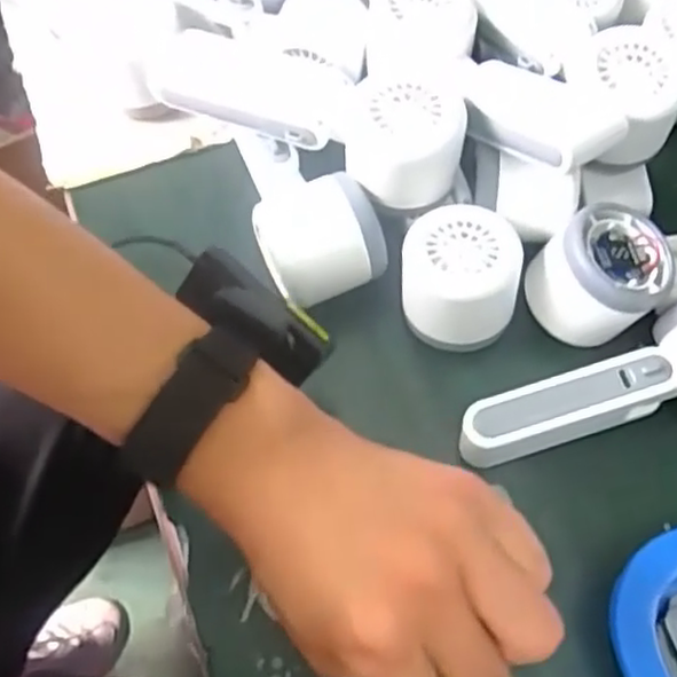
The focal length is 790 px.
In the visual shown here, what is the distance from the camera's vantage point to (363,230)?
39.3cm

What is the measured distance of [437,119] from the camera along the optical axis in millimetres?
371

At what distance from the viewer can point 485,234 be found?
380mm

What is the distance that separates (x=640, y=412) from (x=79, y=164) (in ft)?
1.208

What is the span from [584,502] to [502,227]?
0.460 feet

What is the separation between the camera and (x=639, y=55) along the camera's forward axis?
0.387m

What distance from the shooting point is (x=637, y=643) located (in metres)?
0.323

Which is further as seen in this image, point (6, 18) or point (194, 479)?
point (6, 18)

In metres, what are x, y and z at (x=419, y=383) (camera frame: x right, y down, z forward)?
(0.044, 0.024, 0.418)

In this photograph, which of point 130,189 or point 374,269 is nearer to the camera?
point 374,269

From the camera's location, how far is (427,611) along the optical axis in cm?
25.5

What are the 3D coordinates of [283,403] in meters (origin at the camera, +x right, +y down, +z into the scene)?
(-0.021, 0.025, 0.307)

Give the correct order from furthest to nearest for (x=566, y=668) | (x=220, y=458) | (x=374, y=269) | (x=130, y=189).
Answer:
(x=130, y=189), (x=374, y=269), (x=566, y=668), (x=220, y=458)

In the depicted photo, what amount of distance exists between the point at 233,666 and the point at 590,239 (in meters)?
0.255

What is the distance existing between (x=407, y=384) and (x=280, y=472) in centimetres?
14.4

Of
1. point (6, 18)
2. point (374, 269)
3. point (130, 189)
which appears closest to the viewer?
point (374, 269)

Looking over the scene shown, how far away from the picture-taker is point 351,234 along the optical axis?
38.4 cm

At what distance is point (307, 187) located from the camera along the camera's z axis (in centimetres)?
40.9

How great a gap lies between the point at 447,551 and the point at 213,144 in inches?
12.13

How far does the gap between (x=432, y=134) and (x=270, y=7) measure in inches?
6.79

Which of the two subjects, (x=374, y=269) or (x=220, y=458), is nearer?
(x=220, y=458)

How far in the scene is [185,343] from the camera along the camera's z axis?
30.1 centimetres

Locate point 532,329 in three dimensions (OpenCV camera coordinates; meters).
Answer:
(0.101, -0.005, 0.404)
